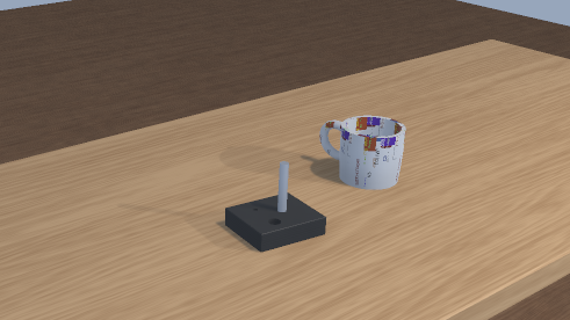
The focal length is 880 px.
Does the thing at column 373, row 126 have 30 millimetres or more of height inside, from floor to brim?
Yes.
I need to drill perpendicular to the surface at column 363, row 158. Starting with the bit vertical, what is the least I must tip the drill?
88°.
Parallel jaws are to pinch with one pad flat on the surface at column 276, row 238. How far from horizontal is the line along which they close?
0°.
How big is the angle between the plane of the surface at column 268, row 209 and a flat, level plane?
0°.
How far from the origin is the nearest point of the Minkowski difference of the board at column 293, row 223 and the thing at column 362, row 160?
95 millimetres.
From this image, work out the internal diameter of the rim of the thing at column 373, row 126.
61 millimetres.
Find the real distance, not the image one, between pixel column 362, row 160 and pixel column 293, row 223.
150 millimetres.
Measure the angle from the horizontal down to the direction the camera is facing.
23°.
